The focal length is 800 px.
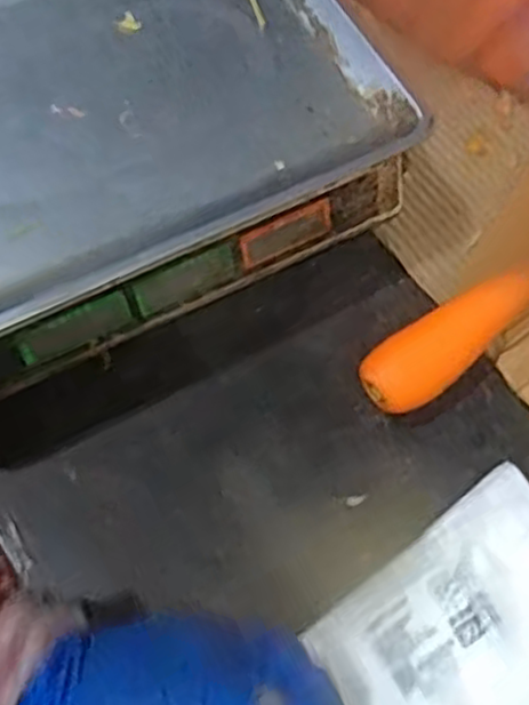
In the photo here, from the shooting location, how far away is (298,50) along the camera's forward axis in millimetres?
477

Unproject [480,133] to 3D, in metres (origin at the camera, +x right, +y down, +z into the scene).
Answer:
(0.158, -0.160, 0.562)

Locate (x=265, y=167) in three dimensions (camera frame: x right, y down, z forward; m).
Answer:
(0.001, -0.106, 0.445)

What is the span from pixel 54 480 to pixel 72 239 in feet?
0.459

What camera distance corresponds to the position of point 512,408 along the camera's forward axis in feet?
1.621

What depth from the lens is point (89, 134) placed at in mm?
459

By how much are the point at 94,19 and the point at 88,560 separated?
0.321m

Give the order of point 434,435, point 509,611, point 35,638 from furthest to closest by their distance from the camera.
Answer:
point 434,435, point 509,611, point 35,638

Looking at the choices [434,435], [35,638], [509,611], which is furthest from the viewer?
[434,435]

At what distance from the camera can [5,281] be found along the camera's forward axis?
0.417m

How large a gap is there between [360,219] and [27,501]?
0.847ft

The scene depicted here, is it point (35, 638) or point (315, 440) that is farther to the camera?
point (315, 440)

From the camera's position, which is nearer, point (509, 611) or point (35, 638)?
point (35, 638)

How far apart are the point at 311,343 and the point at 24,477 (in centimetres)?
18.7

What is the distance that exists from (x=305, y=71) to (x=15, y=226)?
0.646 ft

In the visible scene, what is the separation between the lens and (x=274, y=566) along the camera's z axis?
466 mm

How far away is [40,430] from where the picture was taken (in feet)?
1.636

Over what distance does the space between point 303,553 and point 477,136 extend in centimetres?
30.5

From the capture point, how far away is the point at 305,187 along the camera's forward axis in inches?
17.09

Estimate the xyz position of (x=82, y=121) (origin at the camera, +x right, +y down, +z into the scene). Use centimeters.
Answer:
(-10.9, -13.8, 46.2)

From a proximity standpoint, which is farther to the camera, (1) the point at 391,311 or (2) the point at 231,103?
(1) the point at 391,311

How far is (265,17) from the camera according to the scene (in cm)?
48.4

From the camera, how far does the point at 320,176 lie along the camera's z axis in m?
0.436
